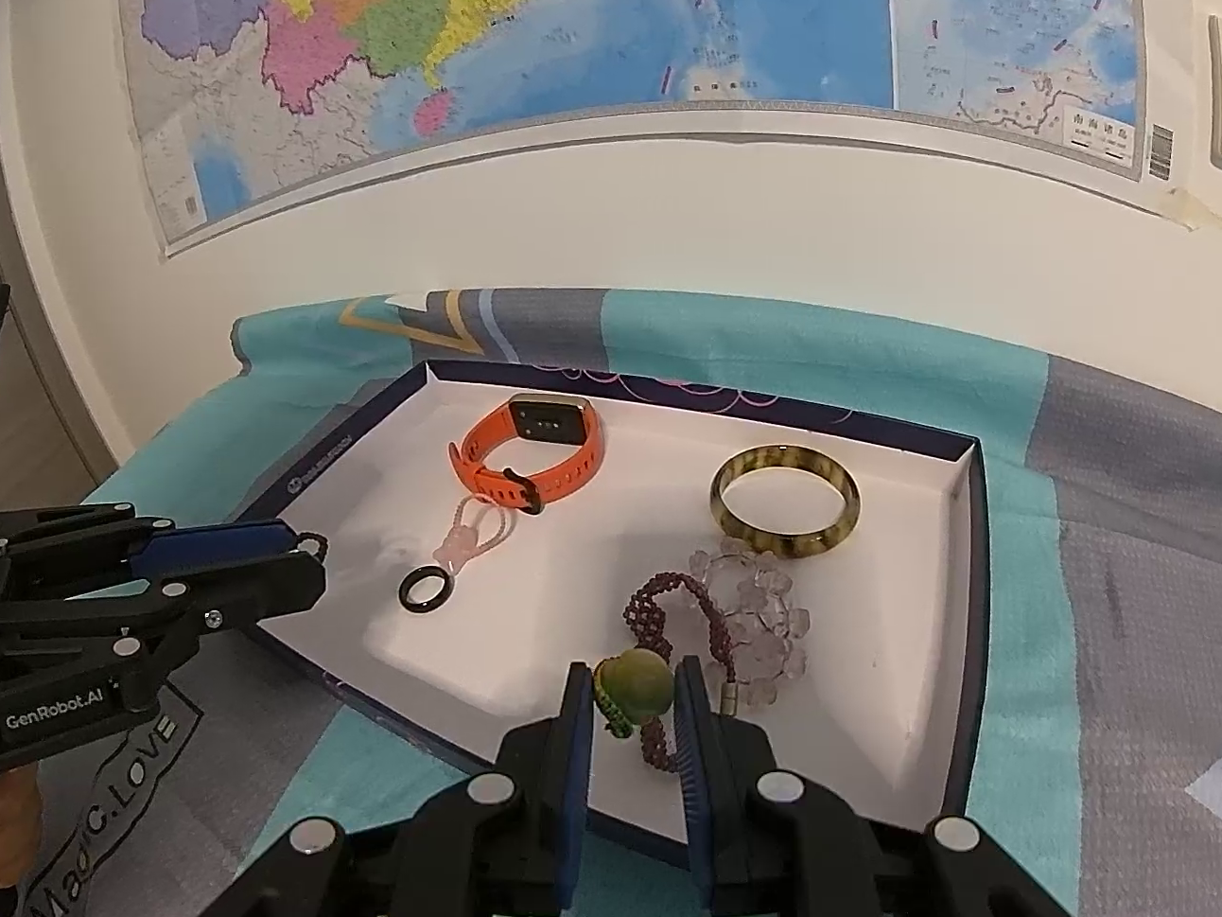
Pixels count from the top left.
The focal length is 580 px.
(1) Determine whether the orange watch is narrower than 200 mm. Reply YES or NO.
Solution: YES.
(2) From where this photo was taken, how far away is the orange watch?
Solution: 278 mm.
